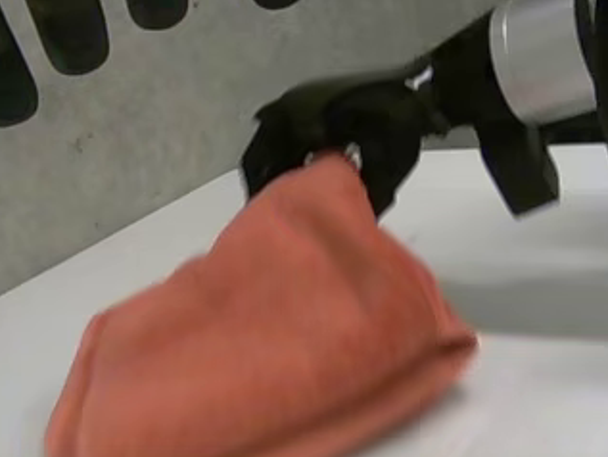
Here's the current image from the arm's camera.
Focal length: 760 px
Which is closest to the camera between the surface at (x=394, y=394) and the surface at (x=518, y=338)?
1) the surface at (x=394, y=394)
2) the surface at (x=518, y=338)
1)
